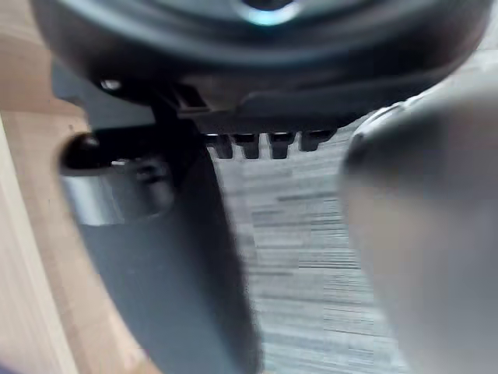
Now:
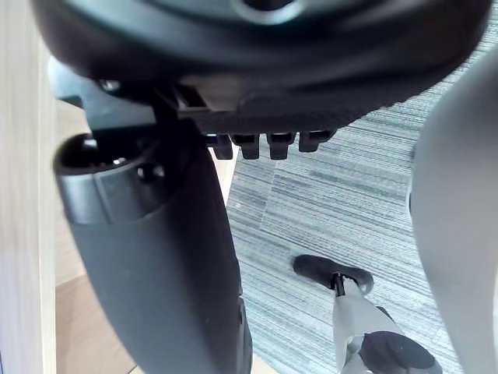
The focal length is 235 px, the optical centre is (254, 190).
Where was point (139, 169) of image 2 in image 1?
on the gripper
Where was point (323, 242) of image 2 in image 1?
[316, 257]
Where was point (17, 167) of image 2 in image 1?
[16, 295]
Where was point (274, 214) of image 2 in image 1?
[266, 246]
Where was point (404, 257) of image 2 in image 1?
hidden
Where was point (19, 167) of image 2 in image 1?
[17, 295]
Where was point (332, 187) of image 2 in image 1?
[301, 204]
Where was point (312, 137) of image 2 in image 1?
on the gripper
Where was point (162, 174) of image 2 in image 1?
on the gripper
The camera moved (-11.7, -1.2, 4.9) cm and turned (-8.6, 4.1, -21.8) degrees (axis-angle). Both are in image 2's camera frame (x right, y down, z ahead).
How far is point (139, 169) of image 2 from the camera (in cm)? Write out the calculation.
Match in image 1: it moves with the camera, so can't triangulate
Estimated depth ~ 4.8 cm
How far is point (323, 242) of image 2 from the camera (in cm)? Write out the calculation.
Match in image 1: (316, 257)
Lens distortion: small
With the camera's turn undone = (316, 257) rotated by (8.6, -4.1, 21.8) degrees = (276, 234)
Shift in x = 276 - 323 = -47 px
Pixels from centre = 276 - 254 = 22 px
Depth = (focal length * move right - pixels from centre * move ahead) / shift = (235 * (-11.7) - 22 * 4.9) / (-47) = (-2749.5 - 107.8) / (-47) = -2857.3 / (-47) = 60.8 cm
